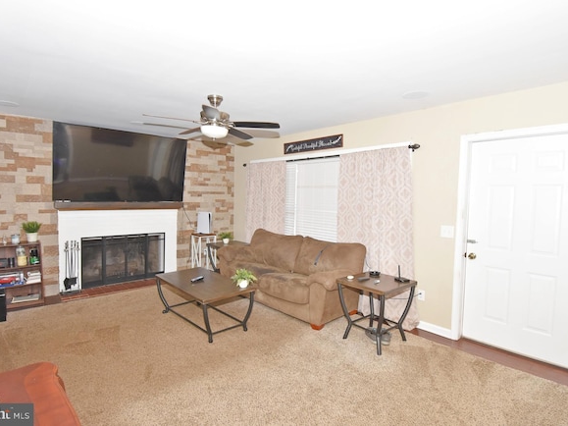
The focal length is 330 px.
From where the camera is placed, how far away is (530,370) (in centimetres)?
294

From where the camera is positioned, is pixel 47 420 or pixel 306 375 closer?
pixel 47 420

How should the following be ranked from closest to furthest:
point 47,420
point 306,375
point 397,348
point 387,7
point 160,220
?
point 47,420
point 387,7
point 306,375
point 397,348
point 160,220

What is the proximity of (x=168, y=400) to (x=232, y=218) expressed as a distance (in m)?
4.36

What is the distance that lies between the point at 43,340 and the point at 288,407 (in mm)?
2630

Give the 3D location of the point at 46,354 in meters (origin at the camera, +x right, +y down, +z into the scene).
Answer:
(-2.19, 1.30, 2.97)

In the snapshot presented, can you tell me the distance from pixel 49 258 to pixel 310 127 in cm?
419

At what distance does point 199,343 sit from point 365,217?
2.43 m

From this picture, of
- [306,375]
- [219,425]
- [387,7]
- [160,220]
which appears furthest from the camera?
[160,220]

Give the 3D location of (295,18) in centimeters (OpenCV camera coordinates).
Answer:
(7, -111, 185)

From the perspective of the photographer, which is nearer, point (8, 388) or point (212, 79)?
point (8, 388)

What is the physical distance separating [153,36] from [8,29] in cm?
89

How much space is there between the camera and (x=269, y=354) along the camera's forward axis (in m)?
3.08

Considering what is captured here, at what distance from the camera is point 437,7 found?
1.75m

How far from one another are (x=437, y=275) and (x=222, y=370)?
2482 millimetres

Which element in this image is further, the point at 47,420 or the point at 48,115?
the point at 48,115

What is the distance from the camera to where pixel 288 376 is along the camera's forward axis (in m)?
2.73

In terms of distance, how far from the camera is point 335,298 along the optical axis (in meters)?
3.80

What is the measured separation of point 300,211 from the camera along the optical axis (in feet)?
17.1

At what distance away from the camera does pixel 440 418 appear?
2255 millimetres

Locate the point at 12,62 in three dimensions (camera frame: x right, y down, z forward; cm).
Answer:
(-211, -117, 250)

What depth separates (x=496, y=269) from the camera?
11.1ft

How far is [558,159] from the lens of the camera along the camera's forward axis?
2974 mm
